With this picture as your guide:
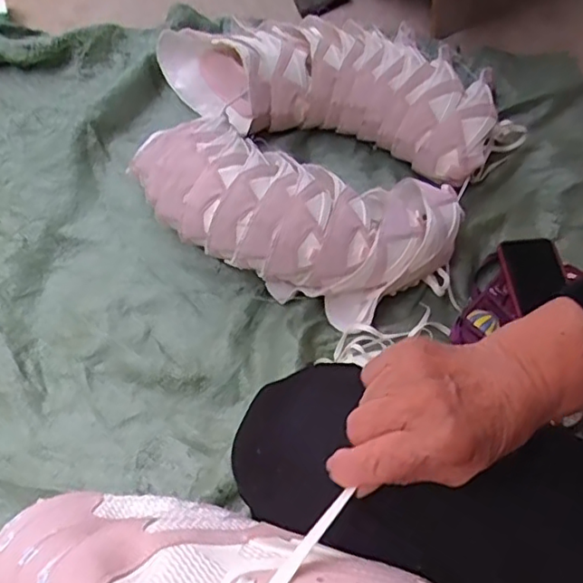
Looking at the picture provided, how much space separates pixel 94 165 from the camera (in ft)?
3.226

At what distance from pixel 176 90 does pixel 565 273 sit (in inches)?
26.99

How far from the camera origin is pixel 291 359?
2.526 ft

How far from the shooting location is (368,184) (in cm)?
92.3

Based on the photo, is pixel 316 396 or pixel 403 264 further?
pixel 403 264

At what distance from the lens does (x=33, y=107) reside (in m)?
1.052

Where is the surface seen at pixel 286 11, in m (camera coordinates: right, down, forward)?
(-0.009, -0.533, 1.143)

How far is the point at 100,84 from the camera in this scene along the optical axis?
109.9 centimetres

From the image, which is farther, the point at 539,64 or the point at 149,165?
the point at 539,64

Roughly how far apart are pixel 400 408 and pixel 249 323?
558mm

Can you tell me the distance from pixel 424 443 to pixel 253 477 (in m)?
0.131

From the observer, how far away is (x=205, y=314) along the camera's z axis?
0.853 meters

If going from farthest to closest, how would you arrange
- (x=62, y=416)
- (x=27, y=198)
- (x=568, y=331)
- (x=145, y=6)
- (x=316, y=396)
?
1. (x=145, y=6)
2. (x=27, y=198)
3. (x=62, y=416)
4. (x=316, y=396)
5. (x=568, y=331)

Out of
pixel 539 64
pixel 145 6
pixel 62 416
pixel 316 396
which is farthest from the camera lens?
pixel 145 6

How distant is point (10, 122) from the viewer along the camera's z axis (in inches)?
40.46

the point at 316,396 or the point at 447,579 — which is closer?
the point at 447,579

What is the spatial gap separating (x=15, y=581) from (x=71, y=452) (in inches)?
19.53

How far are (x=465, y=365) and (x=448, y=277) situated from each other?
534 millimetres

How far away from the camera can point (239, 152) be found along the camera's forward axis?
82.7 centimetres

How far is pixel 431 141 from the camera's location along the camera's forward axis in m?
0.879

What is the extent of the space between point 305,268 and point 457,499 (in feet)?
1.586

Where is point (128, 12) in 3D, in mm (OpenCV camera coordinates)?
(-335, -572, 1231)

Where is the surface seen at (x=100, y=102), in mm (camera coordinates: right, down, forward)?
(-313, -310, 986)
